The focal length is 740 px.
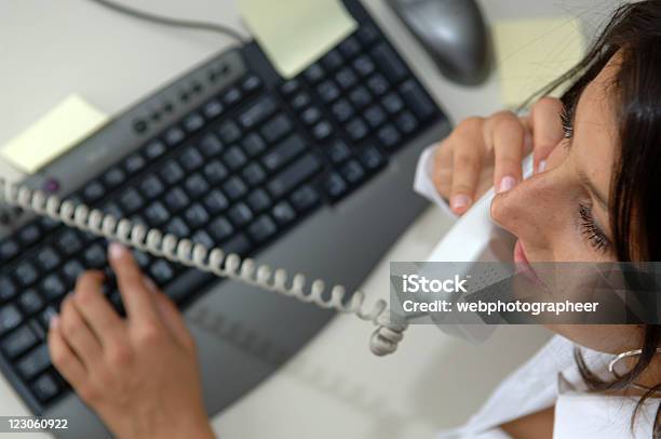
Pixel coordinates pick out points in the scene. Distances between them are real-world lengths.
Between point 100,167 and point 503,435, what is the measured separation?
0.40 meters

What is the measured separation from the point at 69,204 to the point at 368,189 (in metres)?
0.25

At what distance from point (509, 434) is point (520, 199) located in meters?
0.24

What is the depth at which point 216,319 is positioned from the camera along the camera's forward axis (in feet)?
2.04

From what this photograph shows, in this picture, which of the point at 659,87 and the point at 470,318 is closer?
the point at 659,87

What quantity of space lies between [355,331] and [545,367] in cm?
16

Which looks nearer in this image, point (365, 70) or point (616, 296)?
point (616, 296)

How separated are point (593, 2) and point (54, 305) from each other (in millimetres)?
541

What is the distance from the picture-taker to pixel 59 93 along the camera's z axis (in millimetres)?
681

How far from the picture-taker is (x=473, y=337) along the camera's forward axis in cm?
61

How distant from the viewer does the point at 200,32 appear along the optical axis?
2.38ft

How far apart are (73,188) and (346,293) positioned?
245 millimetres

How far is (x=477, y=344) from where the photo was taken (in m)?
0.64

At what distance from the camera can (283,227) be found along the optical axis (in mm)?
637

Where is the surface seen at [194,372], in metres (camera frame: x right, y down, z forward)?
(-0.11, 0.12, 0.61)

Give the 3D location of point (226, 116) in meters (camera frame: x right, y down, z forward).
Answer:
(-0.09, -0.09, 0.66)

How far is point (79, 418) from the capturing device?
57 centimetres

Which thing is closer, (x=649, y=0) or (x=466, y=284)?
(x=649, y=0)

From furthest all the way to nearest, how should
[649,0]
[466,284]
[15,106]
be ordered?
1. [15,106]
2. [466,284]
3. [649,0]

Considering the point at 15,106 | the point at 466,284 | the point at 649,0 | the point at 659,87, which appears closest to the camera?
the point at 659,87

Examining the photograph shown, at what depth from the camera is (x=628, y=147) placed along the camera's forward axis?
38 centimetres

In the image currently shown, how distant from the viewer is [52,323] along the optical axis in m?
0.58

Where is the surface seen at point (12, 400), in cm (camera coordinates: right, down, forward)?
(-25, 14, 58)
